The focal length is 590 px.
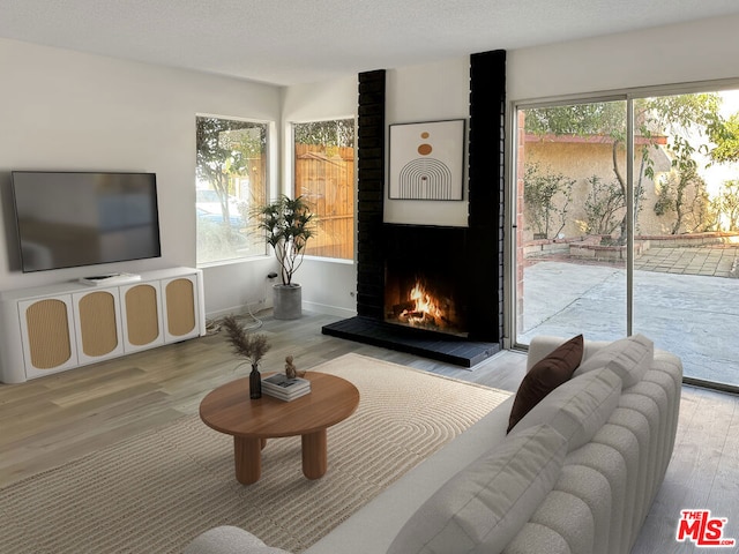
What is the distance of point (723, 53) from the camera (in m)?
3.79

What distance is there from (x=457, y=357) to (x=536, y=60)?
2.40 metres

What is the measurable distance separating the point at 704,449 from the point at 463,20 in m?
2.94

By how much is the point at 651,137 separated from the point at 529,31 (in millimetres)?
1149

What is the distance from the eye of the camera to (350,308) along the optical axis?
6.21 metres

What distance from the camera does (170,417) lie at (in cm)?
362

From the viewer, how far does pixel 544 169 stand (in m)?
4.74

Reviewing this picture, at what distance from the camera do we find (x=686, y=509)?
2547 mm

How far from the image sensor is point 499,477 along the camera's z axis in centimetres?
139

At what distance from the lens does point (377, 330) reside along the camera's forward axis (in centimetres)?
540

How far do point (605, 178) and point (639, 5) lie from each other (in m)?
1.27

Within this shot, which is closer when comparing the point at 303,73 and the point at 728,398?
the point at 728,398

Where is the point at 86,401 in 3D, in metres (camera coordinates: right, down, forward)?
(-1.89, 0.83, 3.90)

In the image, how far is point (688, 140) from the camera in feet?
13.2

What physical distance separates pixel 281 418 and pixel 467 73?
353 centimetres

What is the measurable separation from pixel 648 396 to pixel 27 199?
435cm

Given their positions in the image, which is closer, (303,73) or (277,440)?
(277,440)

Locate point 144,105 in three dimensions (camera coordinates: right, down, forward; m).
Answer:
(-1.99, -1.52, 5.20)

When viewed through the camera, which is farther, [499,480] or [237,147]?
[237,147]

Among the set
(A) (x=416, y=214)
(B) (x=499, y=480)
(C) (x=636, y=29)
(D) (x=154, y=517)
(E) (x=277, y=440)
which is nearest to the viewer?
(B) (x=499, y=480)

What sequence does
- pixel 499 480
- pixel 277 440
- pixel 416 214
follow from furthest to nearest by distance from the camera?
pixel 416 214, pixel 277 440, pixel 499 480

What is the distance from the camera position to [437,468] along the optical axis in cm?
215

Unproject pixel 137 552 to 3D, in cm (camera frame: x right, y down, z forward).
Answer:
(-91, 108, 231)
